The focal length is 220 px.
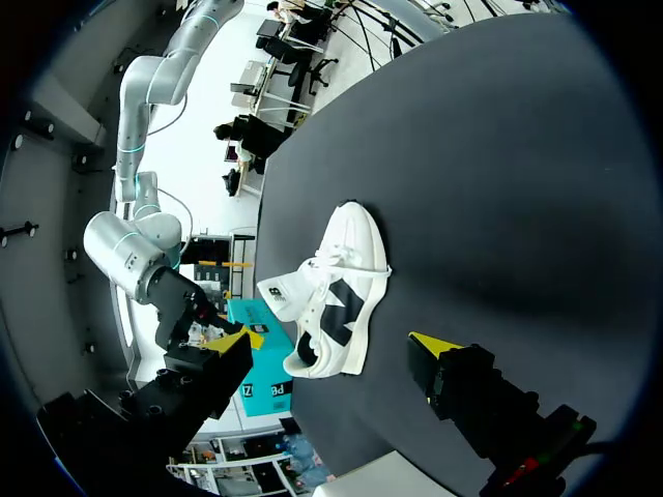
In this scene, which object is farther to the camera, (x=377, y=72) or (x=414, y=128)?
(x=377, y=72)

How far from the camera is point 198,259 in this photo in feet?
7.421

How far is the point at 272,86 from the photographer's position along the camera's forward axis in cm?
285.3

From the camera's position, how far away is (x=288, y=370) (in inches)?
11.94

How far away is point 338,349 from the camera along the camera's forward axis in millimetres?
296

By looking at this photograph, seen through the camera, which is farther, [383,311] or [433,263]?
[383,311]

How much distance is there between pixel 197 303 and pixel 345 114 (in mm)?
473

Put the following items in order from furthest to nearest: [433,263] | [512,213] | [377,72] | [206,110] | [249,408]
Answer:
[206,110] → [249,408] → [377,72] → [433,263] → [512,213]

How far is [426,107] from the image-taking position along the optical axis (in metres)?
0.240

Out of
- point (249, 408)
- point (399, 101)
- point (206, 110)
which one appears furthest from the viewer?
point (206, 110)

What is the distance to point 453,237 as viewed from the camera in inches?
8.55

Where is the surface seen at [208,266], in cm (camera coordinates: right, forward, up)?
(-162.5, 263.4, -16.8)

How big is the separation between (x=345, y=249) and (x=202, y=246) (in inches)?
101.76

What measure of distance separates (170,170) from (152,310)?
7.200 feet

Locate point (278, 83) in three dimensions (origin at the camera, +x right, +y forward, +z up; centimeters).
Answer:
(-88.8, 287.3, 297.2)

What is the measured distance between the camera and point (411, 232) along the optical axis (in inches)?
10.65

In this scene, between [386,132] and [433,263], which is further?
[386,132]

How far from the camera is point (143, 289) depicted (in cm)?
23.3

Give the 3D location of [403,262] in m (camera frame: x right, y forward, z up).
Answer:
(0.099, 0.281, -0.011)

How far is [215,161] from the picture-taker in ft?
8.928

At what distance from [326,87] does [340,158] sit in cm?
264.2

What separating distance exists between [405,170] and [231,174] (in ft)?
9.295

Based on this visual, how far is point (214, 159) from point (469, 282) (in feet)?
11.248
